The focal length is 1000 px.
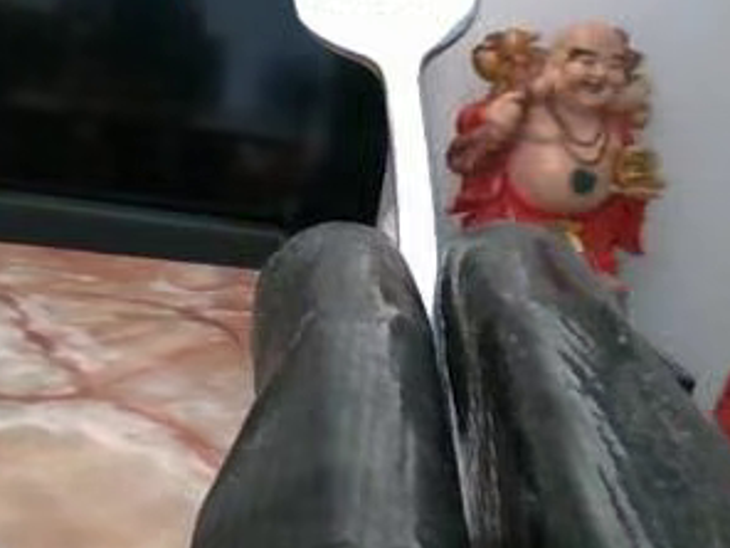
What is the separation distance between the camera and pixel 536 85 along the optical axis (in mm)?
1445

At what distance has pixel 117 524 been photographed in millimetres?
437

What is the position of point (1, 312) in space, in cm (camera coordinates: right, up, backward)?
(-25.8, -2.7, -68.6)

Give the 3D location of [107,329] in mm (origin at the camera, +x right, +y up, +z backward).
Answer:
(-182, -39, -687)

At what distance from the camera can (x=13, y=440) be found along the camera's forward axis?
1.634ft

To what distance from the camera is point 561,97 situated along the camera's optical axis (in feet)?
4.779

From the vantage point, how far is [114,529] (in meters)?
0.432

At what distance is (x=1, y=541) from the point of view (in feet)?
1.337

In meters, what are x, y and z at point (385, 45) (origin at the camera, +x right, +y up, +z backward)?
(0.002, 0.026, -0.117)

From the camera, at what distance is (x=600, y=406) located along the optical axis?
2.67 inches

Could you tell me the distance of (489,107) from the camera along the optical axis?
1415 mm

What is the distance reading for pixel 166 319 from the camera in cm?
73.5
